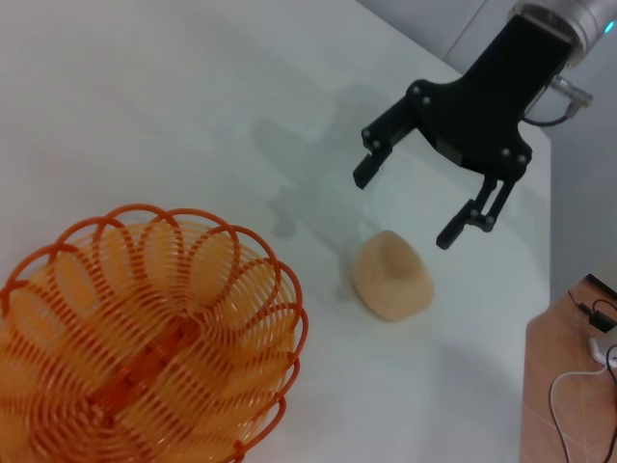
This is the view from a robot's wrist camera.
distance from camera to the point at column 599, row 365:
162.3 cm.
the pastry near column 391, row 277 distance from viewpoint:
42.8 cm.
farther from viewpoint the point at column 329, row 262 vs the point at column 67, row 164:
The point at column 329, row 262.
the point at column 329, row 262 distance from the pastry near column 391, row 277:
4.7 cm.
